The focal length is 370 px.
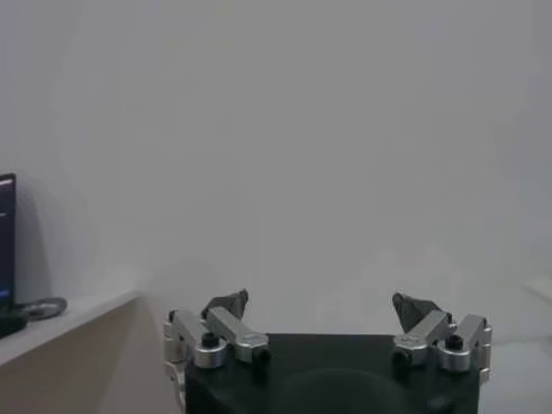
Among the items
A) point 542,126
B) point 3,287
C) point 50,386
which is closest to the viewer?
point 542,126

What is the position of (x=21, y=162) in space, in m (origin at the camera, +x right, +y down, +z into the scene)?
(-0.495, -0.086, 0.764)

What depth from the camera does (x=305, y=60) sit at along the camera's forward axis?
654 mm

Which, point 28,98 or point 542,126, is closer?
point 542,126

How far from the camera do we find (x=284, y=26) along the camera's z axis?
0.660 m

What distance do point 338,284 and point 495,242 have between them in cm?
27.7

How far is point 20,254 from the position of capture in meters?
0.772

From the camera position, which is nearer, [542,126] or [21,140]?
[542,126]

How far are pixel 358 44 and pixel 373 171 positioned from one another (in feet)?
0.729

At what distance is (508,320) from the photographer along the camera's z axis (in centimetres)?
60.3

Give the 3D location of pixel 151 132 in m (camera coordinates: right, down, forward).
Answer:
(-0.229, -0.138, 0.710)

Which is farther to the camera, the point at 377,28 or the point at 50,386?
the point at 50,386

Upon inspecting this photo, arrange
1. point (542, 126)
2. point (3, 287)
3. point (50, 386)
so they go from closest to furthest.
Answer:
point (542, 126) < point (3, 287) < point (50, 386)

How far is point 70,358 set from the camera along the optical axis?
762mm

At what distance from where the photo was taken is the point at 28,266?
76.9cm

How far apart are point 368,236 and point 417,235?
0.085 m

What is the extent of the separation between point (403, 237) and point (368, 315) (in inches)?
5.94

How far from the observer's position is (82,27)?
2.393 ft

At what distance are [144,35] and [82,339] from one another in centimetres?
59.4

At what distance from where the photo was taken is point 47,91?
74.8cm

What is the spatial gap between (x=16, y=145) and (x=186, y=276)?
0.425 m

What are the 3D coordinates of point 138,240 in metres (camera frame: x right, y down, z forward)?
(-0.257, 0.063, 0.722)

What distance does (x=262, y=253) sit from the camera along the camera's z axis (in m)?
0.676
